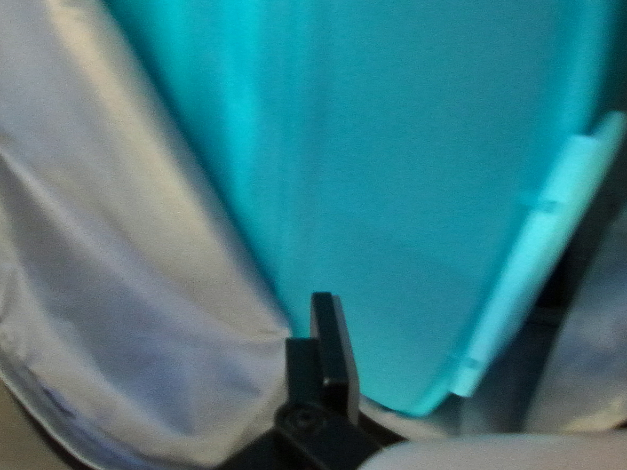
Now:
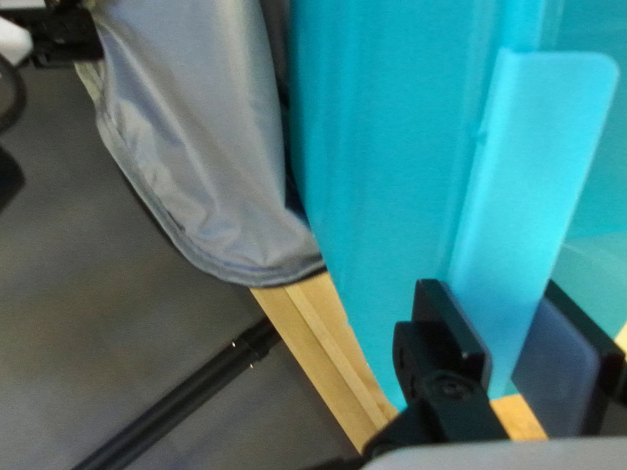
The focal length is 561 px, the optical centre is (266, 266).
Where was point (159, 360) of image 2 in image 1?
hidden
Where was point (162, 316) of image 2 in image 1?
hidden
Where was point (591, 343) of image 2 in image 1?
on the gripper
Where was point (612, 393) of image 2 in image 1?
on the gripper
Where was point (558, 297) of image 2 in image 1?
on the gripper
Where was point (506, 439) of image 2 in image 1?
on the gripper
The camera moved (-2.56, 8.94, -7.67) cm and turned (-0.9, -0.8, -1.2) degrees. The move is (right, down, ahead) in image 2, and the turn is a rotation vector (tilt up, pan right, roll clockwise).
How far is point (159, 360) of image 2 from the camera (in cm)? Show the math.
Same point in image 1: hidden, so can't triangulate
Depth ≈ 78.2 cm
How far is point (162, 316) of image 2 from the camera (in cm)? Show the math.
Same point in image 1: hidden, so can't triangulate
Depth ≈ 79.9 cm
